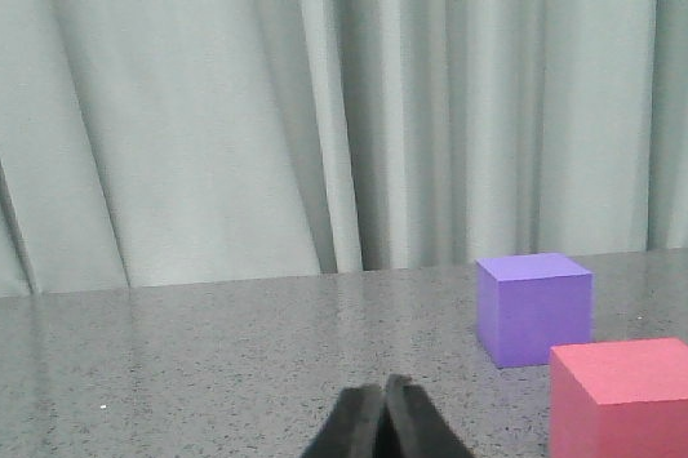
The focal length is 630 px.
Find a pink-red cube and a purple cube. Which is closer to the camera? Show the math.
Pink-red cube: at (651, 431), depth ≈ 24.2 cm
Purple cube: at (532, 297), depth ≈ 40.3 cm
Compare the depths: 24.2 < 40.3
Answer: pink-red cube
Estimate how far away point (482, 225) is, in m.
0.675
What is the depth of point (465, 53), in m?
0.642
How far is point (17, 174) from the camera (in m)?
0.617
